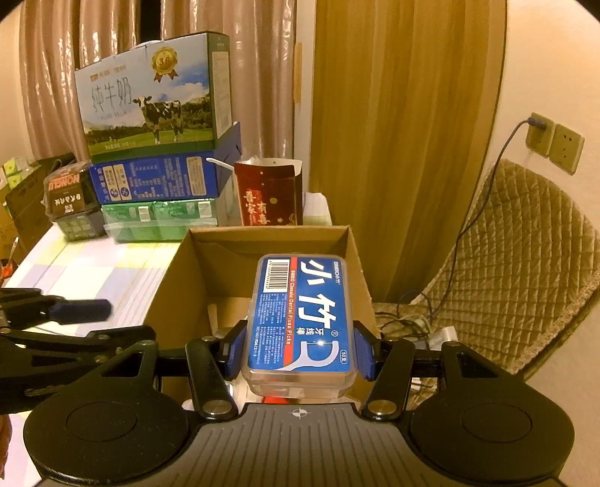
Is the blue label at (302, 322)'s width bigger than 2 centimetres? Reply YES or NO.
YES.
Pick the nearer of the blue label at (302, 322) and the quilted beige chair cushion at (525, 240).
The blue label, it seems.
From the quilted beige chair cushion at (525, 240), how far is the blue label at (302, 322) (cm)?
~54.3 centimetres
